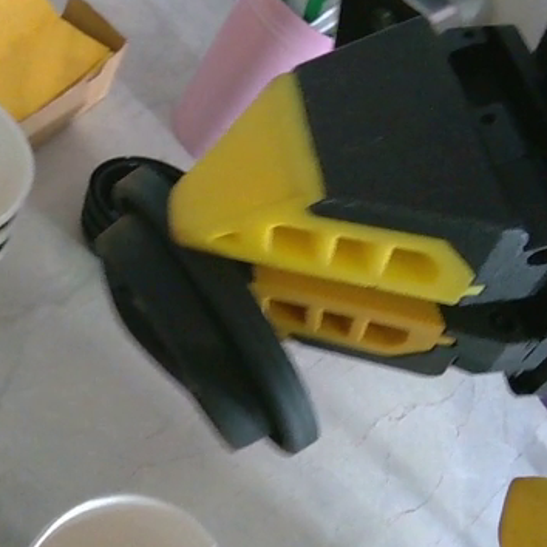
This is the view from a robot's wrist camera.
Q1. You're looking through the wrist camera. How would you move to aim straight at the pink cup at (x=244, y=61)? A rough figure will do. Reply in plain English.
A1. You point straight at the pink cup at (x=244, y=61) after moving 18 millimeters to the right and 23 millimeters up.

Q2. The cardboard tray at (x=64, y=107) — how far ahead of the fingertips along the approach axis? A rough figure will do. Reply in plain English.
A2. Along the gripper's pointing direction, the cardboard tray at (x=64, y=107) lies ahead of the fingertips by 384 millimeters.

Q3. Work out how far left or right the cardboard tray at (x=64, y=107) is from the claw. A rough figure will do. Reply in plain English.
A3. Measured left/right from the fingertips, the cardboard tray at (x=64, y=107) sits 114 millimeters to the left.

